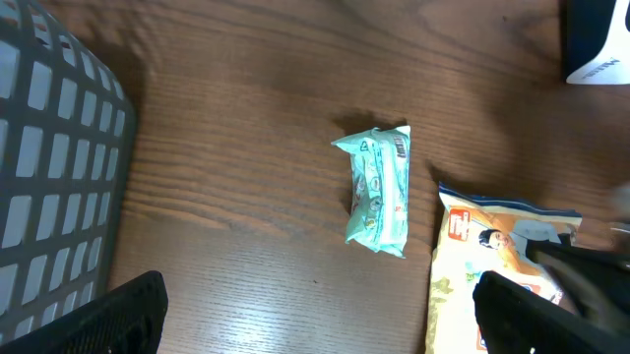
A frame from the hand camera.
> Find the left/right offset of the small teal pack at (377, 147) relative to the tips of the gripper.
right by 53mm
> Along the line the hand is pointing, how far ahead of the fingertips does the small teal pack lie?
193mm
